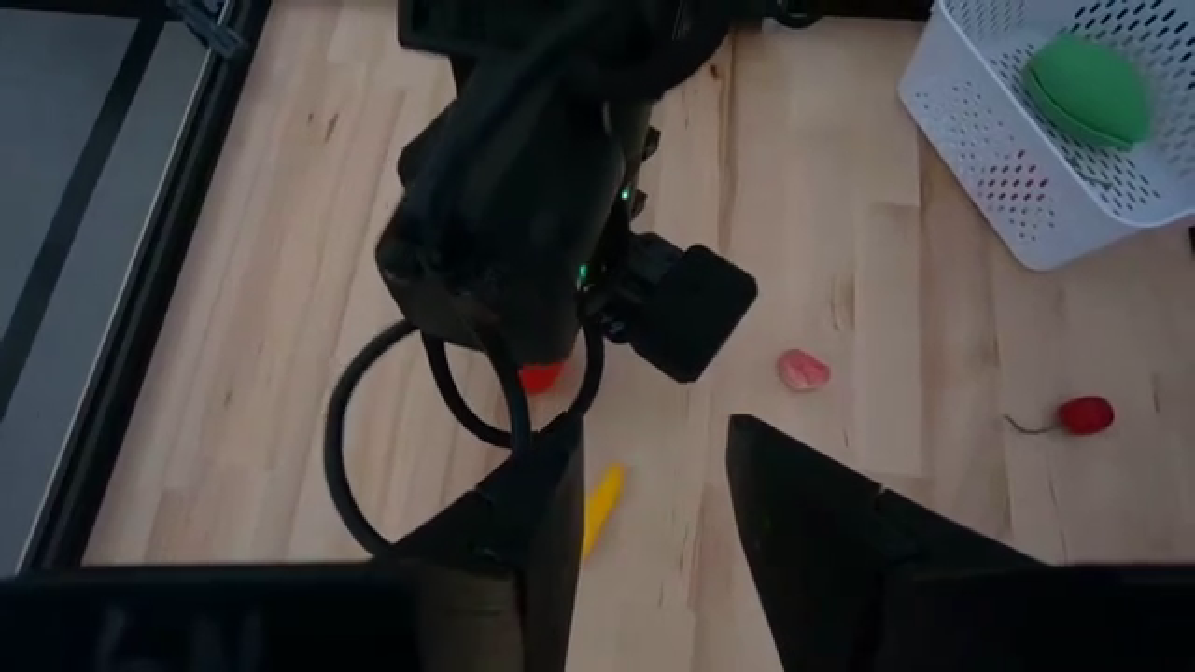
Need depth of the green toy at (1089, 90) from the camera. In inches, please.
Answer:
It's 15.9in away.
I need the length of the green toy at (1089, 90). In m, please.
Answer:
Best guess, 0.084m.
